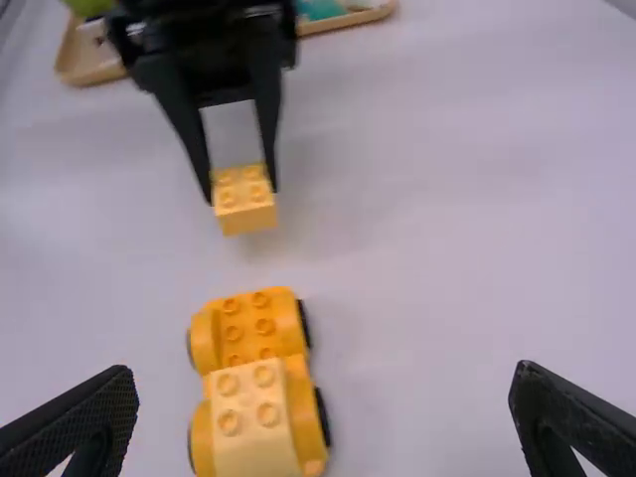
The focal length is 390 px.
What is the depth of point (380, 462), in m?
0.180
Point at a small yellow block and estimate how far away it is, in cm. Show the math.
Pixel: (243, 198)
Edges: (214, 203), (272, 194)
Size in the image = √((272 − 214)² + (203 − 194)²) = 59 px
Actual size ≈ 3.2 cm
Depth = focal length × actual size / size in the image = 390 × 3.2 / 59 = 21.2 cm
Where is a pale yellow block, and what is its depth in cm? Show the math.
Pixel: (252, 439)
Edges: (212, 429), (288, 417)
Size in the image = √((288 − 212)² + (429 − 417)²) = 77 px
Actual size ≈ 3.1 cm
Depth = focal length × actual size / size in the image = 390 × 3.1 / 77 = 15.7 cm
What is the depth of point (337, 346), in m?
0.215
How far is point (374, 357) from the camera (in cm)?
20.9
